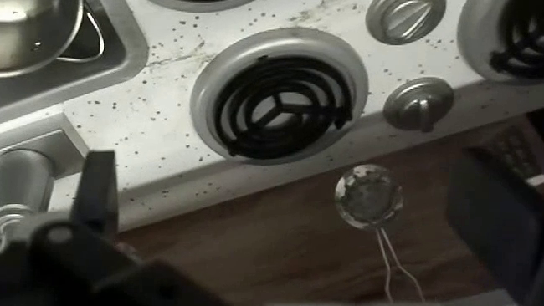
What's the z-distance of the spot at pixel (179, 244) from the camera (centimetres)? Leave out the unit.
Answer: 52.5
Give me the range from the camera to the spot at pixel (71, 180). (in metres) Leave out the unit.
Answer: 0.479
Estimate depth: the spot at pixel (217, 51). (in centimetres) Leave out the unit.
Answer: 41.7
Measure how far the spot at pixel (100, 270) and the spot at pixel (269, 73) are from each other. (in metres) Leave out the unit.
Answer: 0.335
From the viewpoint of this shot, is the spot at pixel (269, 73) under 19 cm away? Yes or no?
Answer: no
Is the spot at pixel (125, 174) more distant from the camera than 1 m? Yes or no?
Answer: no
